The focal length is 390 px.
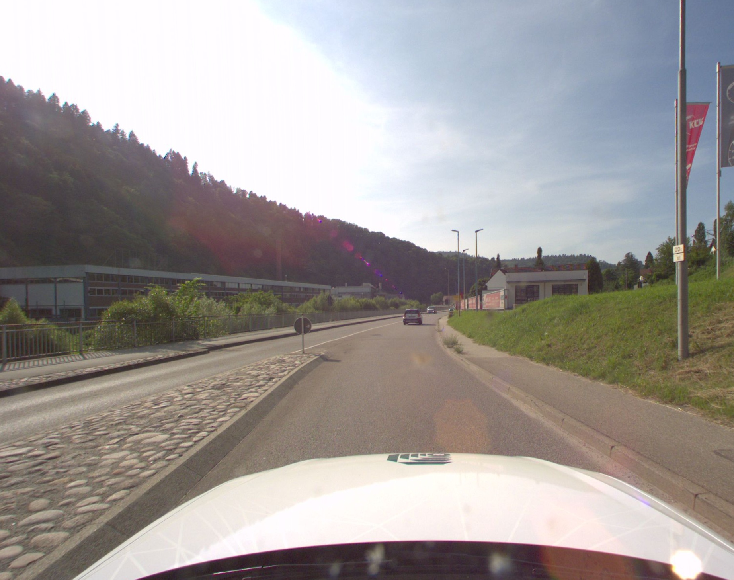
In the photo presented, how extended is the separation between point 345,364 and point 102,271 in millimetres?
77694

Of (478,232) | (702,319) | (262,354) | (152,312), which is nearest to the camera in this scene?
(702,319)

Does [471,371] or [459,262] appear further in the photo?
[459,262]

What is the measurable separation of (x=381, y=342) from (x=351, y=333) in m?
8.64

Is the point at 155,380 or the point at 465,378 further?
the point at 155,380

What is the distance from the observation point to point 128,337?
18.1m

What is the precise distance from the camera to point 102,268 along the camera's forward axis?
74618mm

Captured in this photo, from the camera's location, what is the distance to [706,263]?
66831mm

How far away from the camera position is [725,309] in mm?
6284

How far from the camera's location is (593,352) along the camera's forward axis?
25.2 feet

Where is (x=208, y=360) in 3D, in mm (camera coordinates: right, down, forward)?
(-5604, 2561, 14744)

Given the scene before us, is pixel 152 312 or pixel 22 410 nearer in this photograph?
pixel 22 410

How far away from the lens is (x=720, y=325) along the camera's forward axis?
18.9ft

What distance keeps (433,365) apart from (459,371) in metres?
1.40

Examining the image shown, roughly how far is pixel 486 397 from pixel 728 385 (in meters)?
3.31

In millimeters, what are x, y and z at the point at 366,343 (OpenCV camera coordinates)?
(85, 2581, 18911)

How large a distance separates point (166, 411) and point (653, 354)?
25.7 feet

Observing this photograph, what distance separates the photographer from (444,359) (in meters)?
11.6

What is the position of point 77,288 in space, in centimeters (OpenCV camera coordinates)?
(-4810, 3, 7202)

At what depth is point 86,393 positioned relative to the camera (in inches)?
374

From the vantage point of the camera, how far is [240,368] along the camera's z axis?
432 inches

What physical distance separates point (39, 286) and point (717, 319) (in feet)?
302

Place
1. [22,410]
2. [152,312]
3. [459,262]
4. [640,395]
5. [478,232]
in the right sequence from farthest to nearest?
[459,262] > [478,232] > [152,312] > [22,410] > [640,395]
